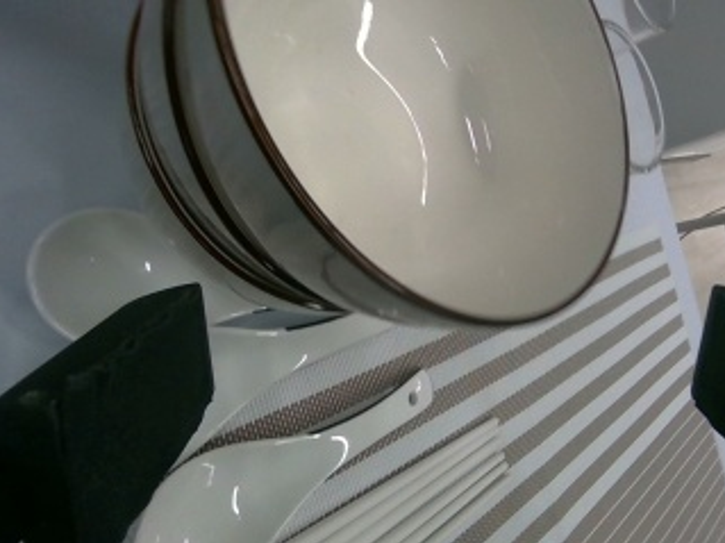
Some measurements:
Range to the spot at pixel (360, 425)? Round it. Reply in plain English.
Approximately 0.20m.
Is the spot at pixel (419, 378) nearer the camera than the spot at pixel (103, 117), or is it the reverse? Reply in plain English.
the spot at pixel (103, 117)
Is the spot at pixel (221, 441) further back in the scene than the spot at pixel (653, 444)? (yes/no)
No.
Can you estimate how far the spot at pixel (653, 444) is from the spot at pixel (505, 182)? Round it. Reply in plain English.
0.29m or so.
